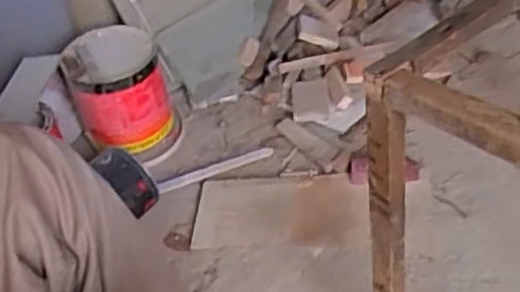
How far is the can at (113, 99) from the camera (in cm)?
114.2
